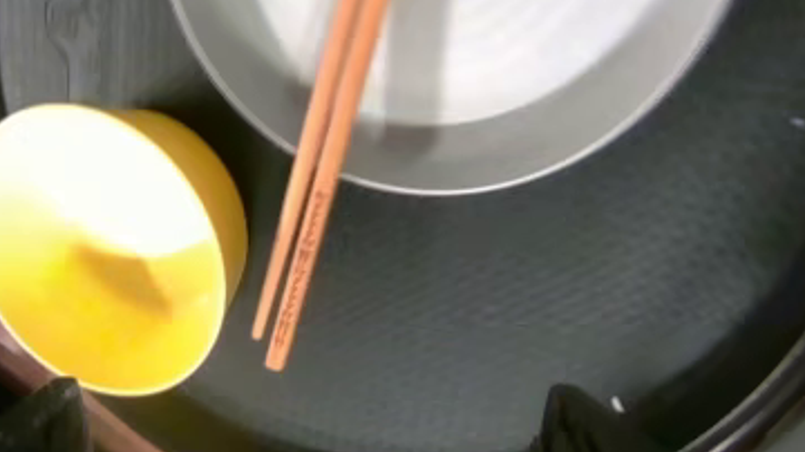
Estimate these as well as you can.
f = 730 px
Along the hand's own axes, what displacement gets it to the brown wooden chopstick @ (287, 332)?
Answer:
0.4 inches to the left, 4.0 inches down and 5.8 inches forward
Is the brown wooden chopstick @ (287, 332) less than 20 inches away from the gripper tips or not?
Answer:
yep
